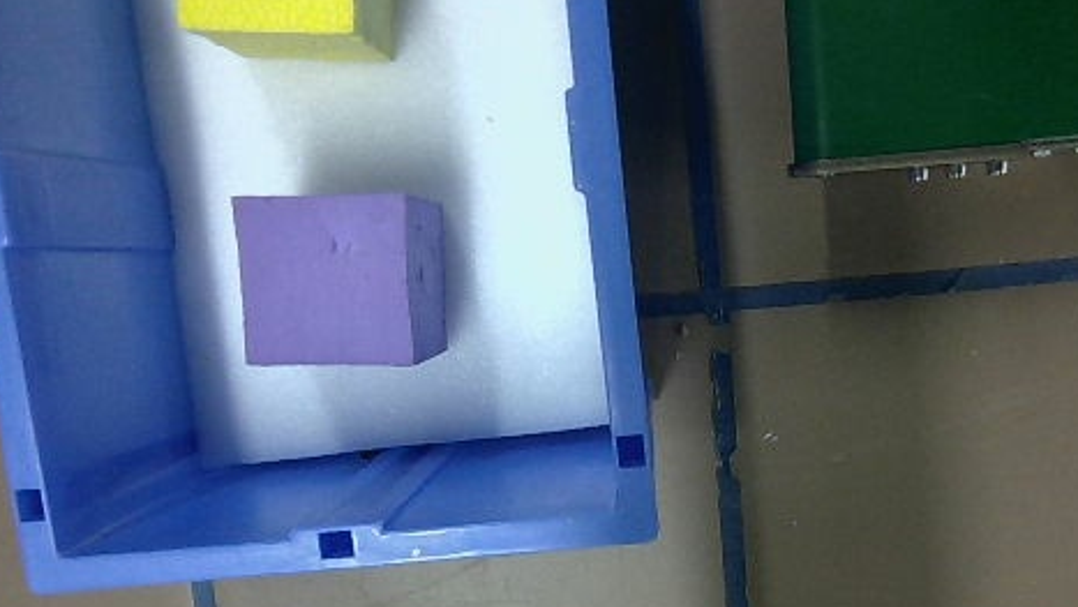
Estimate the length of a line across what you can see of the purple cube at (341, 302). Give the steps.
Actual span ≈ 5.8 cm
Opposite edges: (338, 194), (343, 365)
Span in the image = √((343 − 338)² + (365 − 194)²) = 171 px
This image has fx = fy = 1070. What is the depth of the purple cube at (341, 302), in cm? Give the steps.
Depth = focal length × actual span ÷ span in the image = 1070 × 5.8 ÷ 171 = 36.3 cm
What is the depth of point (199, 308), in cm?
43.1
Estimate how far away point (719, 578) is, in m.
0.478
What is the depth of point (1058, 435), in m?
0.462
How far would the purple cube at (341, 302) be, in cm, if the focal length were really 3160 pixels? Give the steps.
Depth = focal length × actual span ÷ span in the image = 3160 × 5.8 ÷ 171 = 107.2 cm
